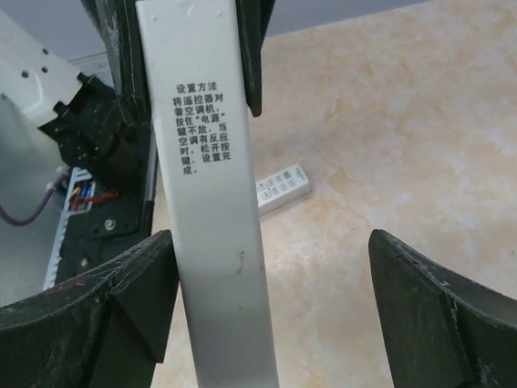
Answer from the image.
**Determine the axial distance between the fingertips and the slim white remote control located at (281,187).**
About 0.224 meters

